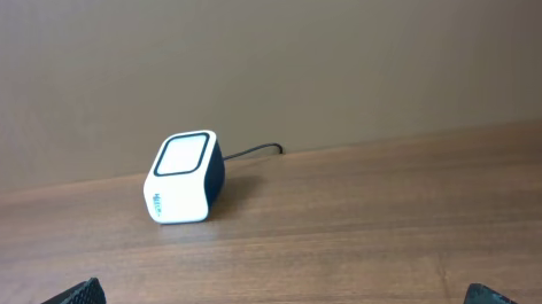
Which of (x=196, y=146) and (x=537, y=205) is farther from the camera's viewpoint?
(x=196, y=146)

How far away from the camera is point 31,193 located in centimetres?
74.4

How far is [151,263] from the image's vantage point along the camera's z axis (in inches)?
17.48

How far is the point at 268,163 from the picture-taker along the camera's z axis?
2.066 feet

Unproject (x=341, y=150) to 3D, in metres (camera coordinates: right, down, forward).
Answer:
(0.116, -0.002, 0.610)

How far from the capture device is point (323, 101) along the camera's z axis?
601 millimetres

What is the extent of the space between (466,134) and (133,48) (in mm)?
543

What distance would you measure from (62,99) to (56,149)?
0.109 m

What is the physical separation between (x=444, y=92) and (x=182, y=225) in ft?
1.435

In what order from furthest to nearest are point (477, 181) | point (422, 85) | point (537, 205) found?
1. point (422, 85)
2. point (477, 181)
3. point (537, 205)

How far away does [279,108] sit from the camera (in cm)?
61.7

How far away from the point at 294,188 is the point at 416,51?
0.890 ft

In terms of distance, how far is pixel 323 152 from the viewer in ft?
2.037

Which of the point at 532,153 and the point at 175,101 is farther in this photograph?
the point at 175,101

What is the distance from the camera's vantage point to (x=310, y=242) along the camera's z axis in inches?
16.20

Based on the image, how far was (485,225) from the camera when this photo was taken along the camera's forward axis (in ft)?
1.228

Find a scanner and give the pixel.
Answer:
(183, 177)

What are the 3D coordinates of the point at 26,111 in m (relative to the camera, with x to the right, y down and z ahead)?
(-0.443, -0.073, 0.688)
